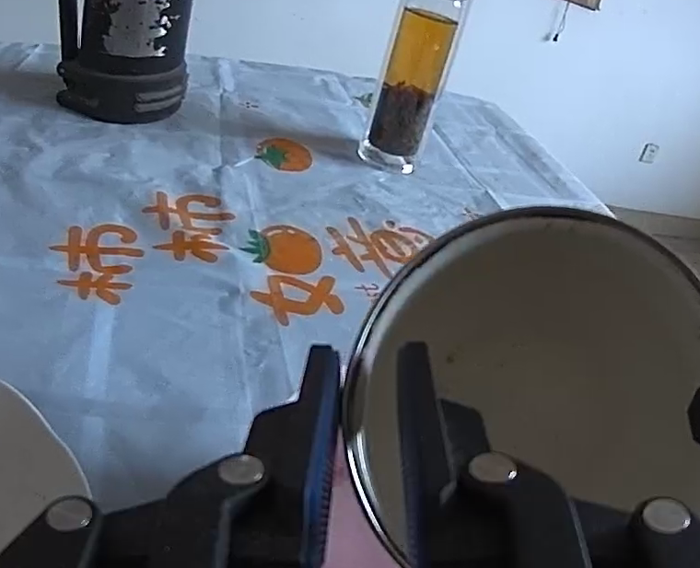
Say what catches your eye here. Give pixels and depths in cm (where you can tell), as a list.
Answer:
- enamel bowl [553, 353]: 14.8 cm
- glass tea bottle [419, 59]

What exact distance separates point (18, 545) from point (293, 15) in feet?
6.09

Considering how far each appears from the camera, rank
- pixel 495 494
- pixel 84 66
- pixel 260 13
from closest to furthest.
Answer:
1. pixel 495 494
2. pixel 84 66
3. pixel 260 13

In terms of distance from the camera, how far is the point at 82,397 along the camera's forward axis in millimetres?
256

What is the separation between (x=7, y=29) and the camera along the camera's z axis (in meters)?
1.48

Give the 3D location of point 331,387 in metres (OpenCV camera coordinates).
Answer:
(-0.004, 0.020, 0.110)

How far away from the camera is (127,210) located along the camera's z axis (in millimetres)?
383

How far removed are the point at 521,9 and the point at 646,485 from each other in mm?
2030

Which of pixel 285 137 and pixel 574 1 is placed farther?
pixel 574 1

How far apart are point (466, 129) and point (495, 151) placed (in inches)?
2.30

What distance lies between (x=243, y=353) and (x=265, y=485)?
23.5cm

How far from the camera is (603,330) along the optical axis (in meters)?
0.14

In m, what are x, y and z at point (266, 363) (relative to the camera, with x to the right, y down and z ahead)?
(-0.046, 0.044, 0.310)

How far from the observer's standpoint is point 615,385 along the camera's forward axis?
0.14 m

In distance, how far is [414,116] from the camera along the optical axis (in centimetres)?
51.6

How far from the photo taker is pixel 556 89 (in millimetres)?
2015

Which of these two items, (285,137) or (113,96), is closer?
(113,96)

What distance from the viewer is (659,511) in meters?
0.07
